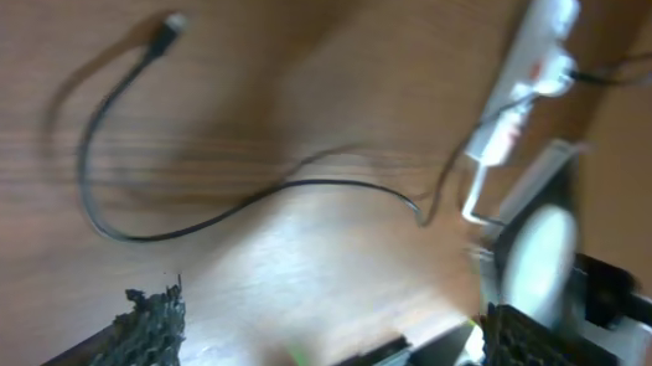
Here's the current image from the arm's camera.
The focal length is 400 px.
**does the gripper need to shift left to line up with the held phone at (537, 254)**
no

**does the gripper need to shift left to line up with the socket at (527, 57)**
no

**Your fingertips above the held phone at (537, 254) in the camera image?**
No.

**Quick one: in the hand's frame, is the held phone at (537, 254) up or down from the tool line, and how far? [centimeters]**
You'd move 4 cm down.

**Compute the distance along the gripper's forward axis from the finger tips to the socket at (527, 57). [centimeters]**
Looks like 39 cm.

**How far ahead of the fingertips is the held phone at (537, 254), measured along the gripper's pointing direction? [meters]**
The held phone at (537, 254) is 0.07 m ahead.

